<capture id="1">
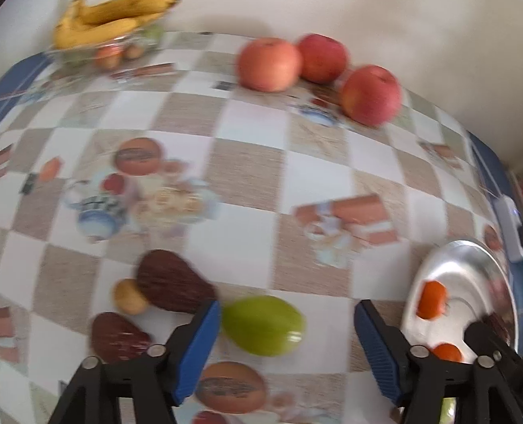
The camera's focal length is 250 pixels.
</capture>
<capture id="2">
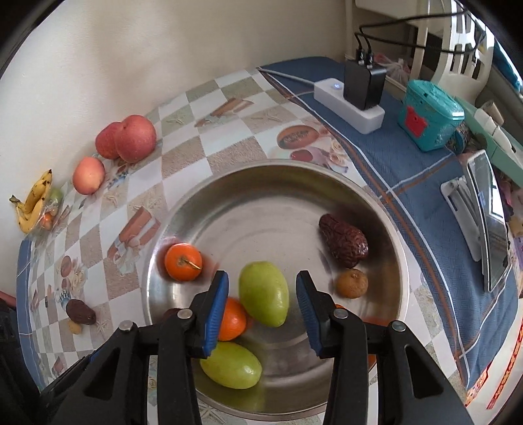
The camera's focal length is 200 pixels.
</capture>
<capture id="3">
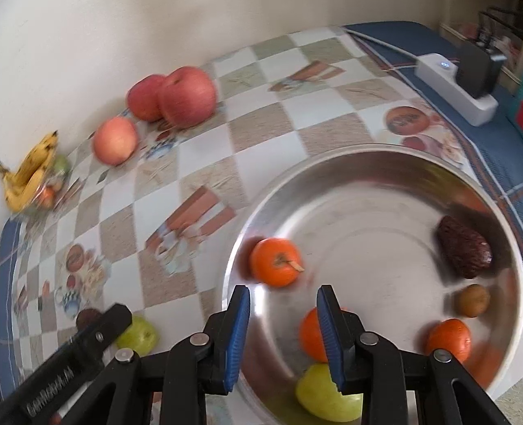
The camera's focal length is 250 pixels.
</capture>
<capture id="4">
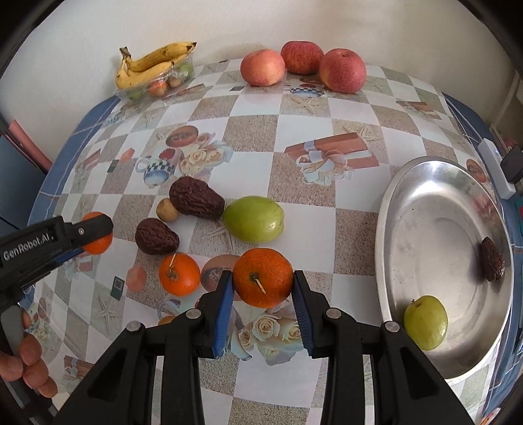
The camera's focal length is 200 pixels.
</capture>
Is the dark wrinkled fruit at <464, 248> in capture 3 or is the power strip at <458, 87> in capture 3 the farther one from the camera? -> The power strip
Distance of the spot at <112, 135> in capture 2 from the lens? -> 26.6 centimetres
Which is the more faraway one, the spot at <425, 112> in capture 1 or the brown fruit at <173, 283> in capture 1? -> The spot at <425, 112> in capture 1
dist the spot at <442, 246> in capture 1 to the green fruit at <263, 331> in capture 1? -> 17.6 centimetres
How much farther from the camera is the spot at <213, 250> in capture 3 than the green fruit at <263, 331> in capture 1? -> 9.2 centimetres
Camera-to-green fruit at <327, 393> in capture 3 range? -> 11.6 centimetres
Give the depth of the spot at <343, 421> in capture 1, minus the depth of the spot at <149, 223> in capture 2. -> -9.3 centimetres
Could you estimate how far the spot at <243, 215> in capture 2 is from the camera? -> 20.6 centimetres
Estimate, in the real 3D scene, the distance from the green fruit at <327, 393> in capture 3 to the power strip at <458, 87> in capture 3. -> 32.8 centimetres
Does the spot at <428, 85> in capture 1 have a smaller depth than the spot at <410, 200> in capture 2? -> No
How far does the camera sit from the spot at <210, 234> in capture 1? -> 18.1 centimetres
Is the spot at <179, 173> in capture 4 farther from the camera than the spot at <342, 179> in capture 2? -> Yes
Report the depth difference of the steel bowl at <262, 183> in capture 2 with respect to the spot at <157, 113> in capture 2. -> -13.6 centimetres
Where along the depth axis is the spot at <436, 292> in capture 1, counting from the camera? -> 15.8 centimetres
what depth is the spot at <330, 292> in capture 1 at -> 17.7 centimetres
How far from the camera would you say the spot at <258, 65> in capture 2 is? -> 35.6 centimetres
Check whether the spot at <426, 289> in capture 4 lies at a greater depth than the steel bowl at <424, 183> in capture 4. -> No
